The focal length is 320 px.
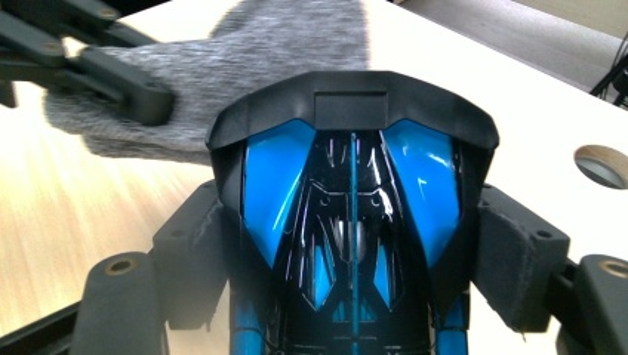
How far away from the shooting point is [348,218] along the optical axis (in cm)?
7.8

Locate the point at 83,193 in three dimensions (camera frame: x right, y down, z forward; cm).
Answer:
(-19.7, 1.4, 27.4)

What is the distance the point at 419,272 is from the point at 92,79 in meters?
0.142

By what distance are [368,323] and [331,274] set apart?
15 millimetres

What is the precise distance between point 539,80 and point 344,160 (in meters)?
0.369

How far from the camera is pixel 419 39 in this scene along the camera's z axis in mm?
399

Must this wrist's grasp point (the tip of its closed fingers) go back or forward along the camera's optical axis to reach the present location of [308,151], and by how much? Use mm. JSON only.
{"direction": "back", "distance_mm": 33}

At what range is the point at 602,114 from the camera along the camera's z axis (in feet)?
1.011

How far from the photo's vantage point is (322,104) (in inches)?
3.03

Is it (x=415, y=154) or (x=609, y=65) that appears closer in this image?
(x=415, y=154)

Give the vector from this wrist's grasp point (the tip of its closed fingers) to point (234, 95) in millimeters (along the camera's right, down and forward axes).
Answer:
(-43, -42, 26)

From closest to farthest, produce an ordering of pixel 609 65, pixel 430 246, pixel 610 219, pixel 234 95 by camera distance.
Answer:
pixel 430 246, pixel 234 95, pixel 610 219, pixel 609 65

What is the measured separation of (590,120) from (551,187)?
0.339ft

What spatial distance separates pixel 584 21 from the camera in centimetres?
122.0

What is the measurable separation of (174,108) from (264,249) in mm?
95

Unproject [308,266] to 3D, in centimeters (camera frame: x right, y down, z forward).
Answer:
(-0.1, 2.2, 7.7)

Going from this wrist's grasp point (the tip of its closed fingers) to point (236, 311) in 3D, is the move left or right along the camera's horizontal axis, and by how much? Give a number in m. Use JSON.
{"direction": "left", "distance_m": 0.027}

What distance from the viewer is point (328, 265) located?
0.254ft

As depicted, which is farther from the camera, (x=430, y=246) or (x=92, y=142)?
(x=92, y=142)

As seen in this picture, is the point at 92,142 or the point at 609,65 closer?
the point at 92,142

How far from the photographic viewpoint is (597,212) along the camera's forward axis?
24.4 centimetres

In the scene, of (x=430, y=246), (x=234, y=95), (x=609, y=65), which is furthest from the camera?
(x=609, y=65)

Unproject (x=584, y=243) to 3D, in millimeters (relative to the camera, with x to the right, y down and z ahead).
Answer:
(194, 48, 229)

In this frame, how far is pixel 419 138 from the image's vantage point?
77mm

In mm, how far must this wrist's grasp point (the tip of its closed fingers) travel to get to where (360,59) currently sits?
60

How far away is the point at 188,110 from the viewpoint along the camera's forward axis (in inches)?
5.58

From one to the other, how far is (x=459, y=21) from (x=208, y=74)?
198.2 centimetres
